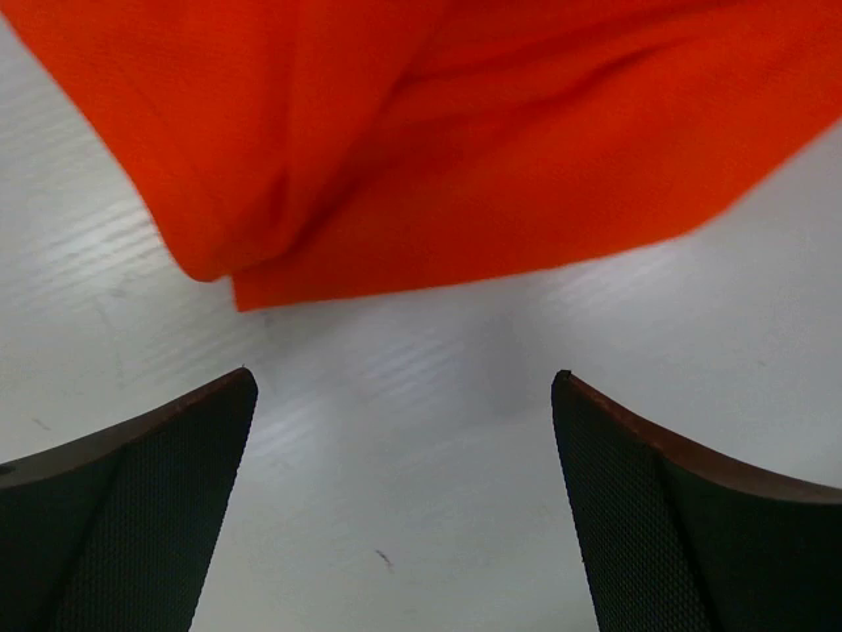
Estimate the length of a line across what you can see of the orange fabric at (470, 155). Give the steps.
Actual size: about 24.9 cm
Opposite edges: (115, 155), (791, 155)
Size in the image = 791 - 115 = 676 px
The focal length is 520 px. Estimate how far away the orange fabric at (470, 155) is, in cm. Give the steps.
Distance from the camera = focal length * actual size / size in the image = 520 * 24.9 / 676 = 19.2 cm
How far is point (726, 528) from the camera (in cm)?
6.3
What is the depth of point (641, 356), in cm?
22.6
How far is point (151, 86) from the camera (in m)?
0.158
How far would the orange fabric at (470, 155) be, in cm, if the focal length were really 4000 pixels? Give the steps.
Distance from the camera = focal length * actual size / size in the image = 4000 * 24.9 / 676 = 147.3 cm
